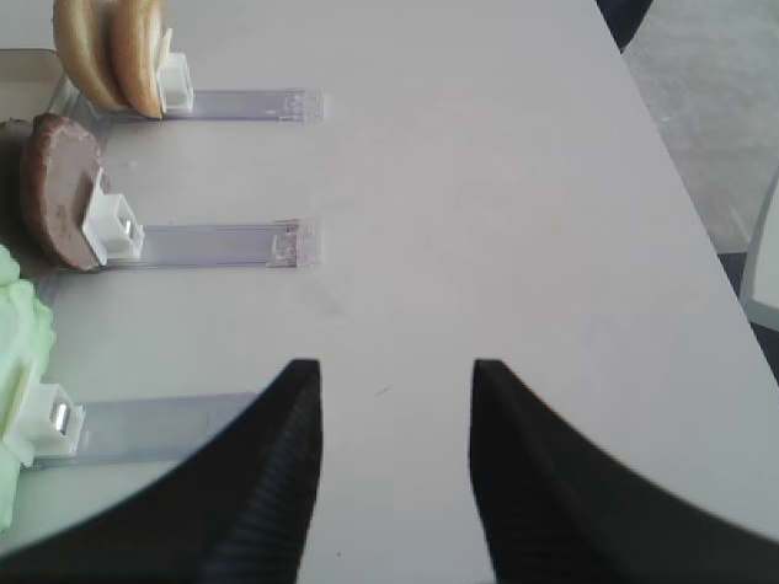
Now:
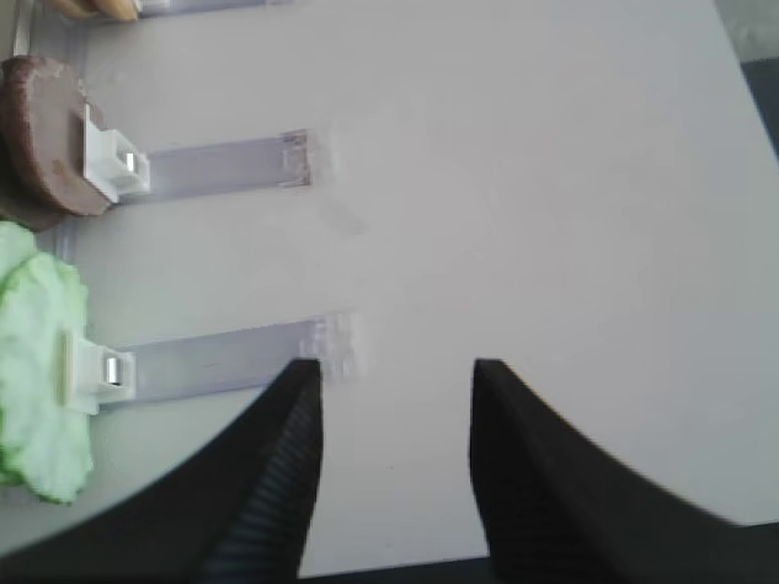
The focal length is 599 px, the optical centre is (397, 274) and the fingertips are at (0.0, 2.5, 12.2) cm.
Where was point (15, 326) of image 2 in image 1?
out of view
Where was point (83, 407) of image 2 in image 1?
[19, 450]
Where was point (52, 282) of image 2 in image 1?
[26, 310]
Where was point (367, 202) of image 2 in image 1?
[348, 286]
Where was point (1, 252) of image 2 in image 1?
out of view
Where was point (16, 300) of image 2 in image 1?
out of view
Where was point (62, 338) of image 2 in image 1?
[18, 371]
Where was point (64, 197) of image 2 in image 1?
[59, 240]
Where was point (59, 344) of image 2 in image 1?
[14, 376]
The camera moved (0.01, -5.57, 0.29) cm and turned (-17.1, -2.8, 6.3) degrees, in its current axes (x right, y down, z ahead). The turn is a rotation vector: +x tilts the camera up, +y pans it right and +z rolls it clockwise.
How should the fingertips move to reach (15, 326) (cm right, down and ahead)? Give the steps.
Same point in image 1: out of view, so can't triangulate
Estimated depth ≈ 25.6 cm
Right of the camera ≈ -16.1 cm
Down from the camera ≈ 2.2 cm
From the fingertips = (right, down, depth) - fingertips = (-16.1, 2.2, 25.6) - (0.0, 2.5, 12.2) = (-16.1, -0.3, 13.4) cm
Between the fingers? no
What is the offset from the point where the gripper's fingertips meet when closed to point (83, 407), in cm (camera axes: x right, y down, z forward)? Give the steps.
Same point in image 1: (19, 450)
Lens distortion: small
With the camera's turn undone = (19, 450) rotated by (17.1, 2.8, -6.3) degrees = (86, 300)
Parallax in y = 300 - 407 = -107 px
Pixels from centre = 300 - 274 = 26 px
Depth = (focal length × move down - pixels from centre × move ahead) / parallax = (599 × (-5.57) - 26 × 0.29) / (-107) = (-3336.43 - 7.54) / (-107) = -3343.97 / (-107) = 31.3 cm
Right of the camera ≈ -16.2 cm
Down from the camera ≈ 6.9 cm
From the fingertips = (right, down, depth) - fingertips = (-16.2, 6.9, 31.3) - (0.0, 2.5, 12.2) = (-16.2, 4.4, 19.1) cm
Between the fingers? no
